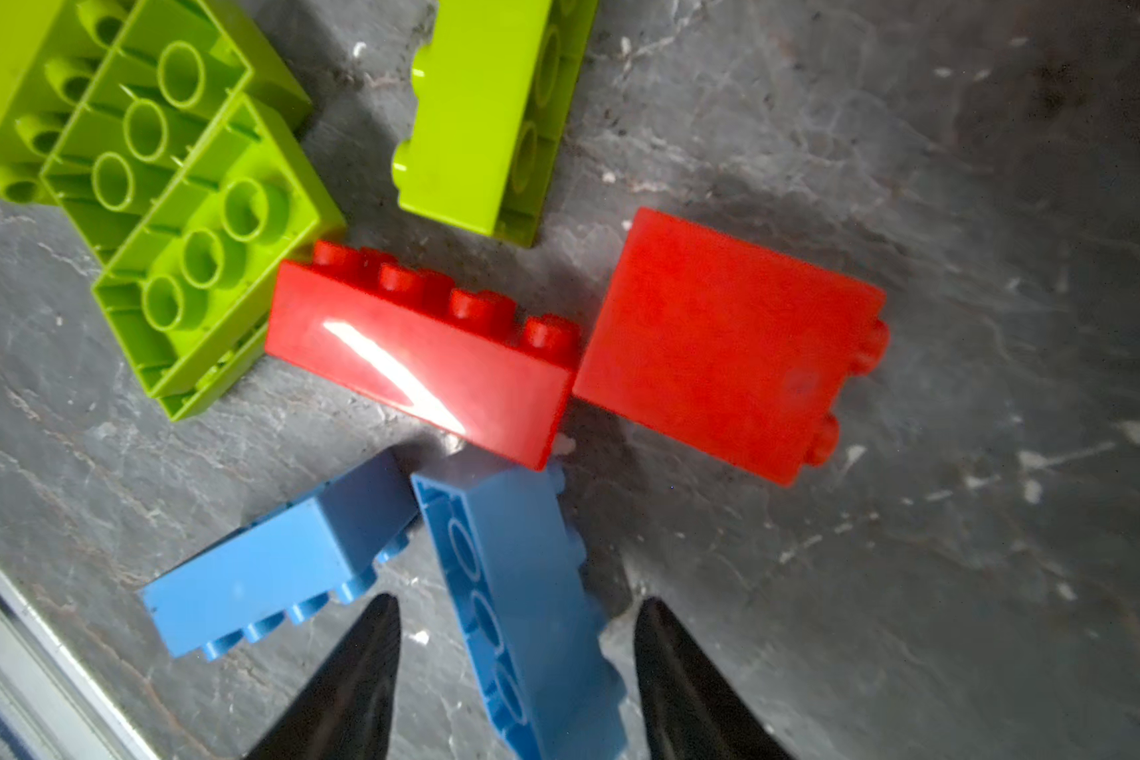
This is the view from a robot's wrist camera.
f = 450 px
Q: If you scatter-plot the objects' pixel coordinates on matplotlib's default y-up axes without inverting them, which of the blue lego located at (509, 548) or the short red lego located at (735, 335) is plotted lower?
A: the short red lego
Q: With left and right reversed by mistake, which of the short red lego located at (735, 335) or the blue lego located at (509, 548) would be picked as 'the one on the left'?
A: the short red lego
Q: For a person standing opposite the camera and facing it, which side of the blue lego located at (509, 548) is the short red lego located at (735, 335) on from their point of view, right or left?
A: left
